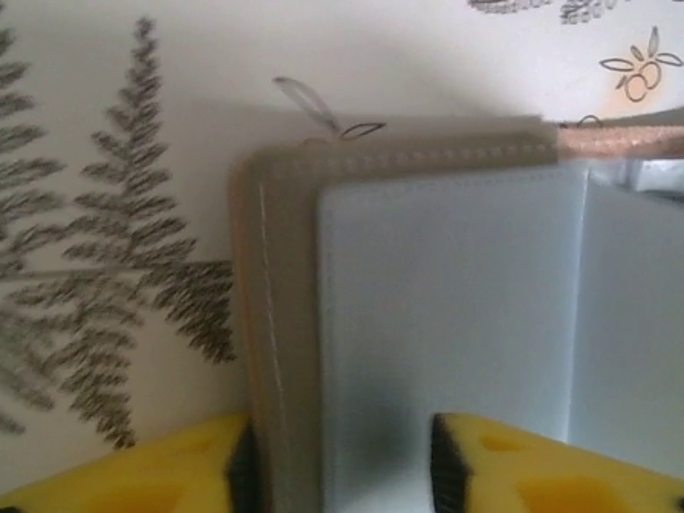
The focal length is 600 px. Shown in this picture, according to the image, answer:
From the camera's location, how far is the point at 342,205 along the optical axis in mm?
89

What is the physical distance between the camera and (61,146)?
0.075 meters

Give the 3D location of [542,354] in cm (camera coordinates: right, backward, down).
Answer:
(3.7, -11.3, 1.8)

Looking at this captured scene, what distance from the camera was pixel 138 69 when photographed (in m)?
0.076

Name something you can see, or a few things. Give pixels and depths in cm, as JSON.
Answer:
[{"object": "card holder", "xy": [280, 314], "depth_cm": 9.0}]

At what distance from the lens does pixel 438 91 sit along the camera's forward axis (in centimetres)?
9.3

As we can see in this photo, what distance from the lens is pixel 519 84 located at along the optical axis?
0.324ft

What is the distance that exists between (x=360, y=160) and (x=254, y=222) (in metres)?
0.019

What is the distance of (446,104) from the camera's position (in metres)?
0.094

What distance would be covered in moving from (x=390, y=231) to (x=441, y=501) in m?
0.042

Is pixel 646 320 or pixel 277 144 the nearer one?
pixel 277 144

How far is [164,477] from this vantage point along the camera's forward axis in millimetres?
72

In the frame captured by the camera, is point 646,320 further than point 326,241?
Yes

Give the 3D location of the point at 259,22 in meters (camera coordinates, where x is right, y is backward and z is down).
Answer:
(-0.011, -0.080, -0.032)

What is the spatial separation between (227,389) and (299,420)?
0.040ft

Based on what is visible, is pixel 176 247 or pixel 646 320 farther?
pixel 646 320

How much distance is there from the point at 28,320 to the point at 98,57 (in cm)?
3.6

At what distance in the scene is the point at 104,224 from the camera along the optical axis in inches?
3.14
